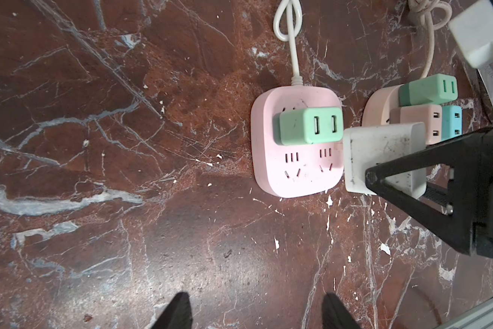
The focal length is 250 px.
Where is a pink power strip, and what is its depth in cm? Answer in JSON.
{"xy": [297, 170], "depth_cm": 24.1}
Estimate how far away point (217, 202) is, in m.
0.236
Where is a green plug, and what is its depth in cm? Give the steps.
Position in the image: (312, 125)
Endpoints: (279, 128), (342, 123)
Span in pixels = √((342 - 279)² + (128 - 123)²) = 63 px
Actual span ≈ 5.1 cm
Distance from the camera = focal length × actual span / span in pixels = 250 × 5.1 / 63 = 20.2 cm
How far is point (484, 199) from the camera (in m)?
0.143
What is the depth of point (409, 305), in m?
0.400
